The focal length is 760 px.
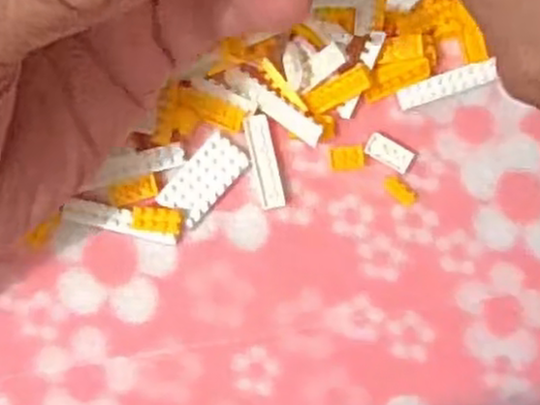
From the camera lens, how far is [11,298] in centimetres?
25.5

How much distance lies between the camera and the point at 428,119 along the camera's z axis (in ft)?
0.883

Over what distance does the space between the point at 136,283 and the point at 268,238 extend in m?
0.047

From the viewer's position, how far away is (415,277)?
0.266 meters

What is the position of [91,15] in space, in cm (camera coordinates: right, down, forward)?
(-3.9, -4.1, 16.4)

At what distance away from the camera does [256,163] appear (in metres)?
0.259

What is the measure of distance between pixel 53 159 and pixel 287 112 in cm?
8.2

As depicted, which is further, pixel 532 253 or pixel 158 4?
pixel 532 253

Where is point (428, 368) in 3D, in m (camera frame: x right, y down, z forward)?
(0.055, 0.058, 0.264)

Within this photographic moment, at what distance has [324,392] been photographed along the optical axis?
0.864ft

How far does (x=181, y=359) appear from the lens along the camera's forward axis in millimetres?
259

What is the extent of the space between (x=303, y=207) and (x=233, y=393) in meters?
0.068

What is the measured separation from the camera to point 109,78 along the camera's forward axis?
0.218 m

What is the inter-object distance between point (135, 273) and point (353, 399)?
0.087m

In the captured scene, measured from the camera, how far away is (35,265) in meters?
0.255

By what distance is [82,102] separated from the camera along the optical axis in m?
0.215

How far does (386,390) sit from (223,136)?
0.343 ft

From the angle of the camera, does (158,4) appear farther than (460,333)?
No

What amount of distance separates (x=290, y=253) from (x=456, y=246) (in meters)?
0.059

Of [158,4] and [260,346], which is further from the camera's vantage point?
[260,346]

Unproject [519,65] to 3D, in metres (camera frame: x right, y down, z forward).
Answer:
(0.057, -0.031, 0.174)
